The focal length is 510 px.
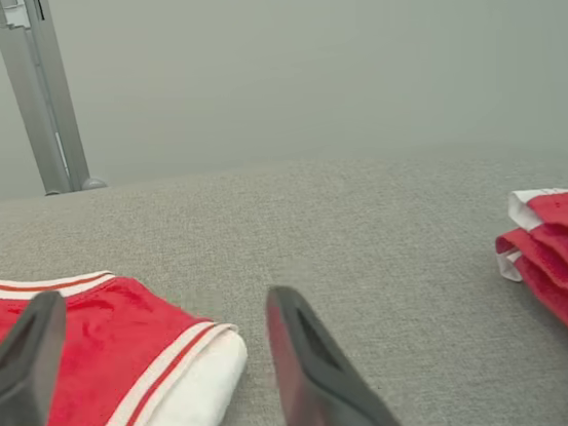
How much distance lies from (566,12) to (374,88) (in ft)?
0.794

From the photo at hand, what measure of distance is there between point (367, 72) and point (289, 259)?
49.2 cm

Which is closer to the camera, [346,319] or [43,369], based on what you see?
[43,369]

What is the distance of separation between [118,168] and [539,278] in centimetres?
59.6

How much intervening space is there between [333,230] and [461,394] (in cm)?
13.4

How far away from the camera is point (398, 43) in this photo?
733mm

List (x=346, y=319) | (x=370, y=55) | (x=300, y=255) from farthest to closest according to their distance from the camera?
1. (x=370, y=55)
2. (x=300, y=255)
3. (x=346, y=319)

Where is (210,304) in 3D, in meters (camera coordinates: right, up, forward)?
(-0.038, -0.049, 0.270)

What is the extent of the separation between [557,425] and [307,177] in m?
0.249

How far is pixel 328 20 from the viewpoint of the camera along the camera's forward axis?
701 mm

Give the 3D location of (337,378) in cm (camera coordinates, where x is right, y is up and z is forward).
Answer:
(0.8, -2.7, 8.4)

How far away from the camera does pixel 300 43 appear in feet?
2.317

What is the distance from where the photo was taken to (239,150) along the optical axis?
75.8 centimetres

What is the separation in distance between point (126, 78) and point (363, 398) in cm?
66.9

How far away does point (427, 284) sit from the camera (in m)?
0.292

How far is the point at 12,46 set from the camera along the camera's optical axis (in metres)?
0.615

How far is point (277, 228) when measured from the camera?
343 mm

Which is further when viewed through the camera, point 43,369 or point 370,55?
point 370,55

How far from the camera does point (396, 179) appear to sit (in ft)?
1.354

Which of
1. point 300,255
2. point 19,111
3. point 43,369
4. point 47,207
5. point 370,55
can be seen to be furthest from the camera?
point 370,55

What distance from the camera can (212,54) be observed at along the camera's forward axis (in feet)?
2.252

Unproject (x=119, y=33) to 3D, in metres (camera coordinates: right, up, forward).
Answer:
(-0.208, 0.233, 0.648)
